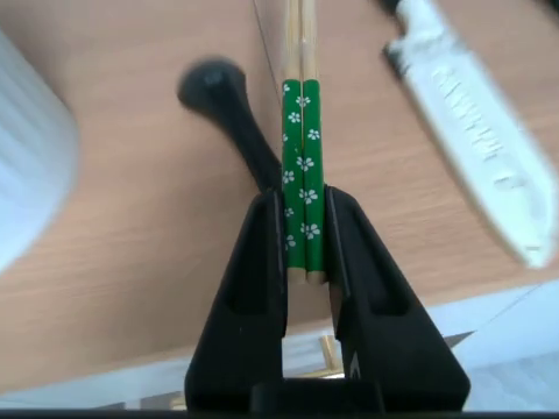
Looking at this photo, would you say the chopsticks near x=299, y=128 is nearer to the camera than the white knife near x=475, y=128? yes
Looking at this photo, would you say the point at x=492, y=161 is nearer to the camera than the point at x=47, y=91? yes
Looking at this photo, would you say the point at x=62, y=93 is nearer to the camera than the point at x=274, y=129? no
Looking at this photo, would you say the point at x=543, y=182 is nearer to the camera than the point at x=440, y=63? yes
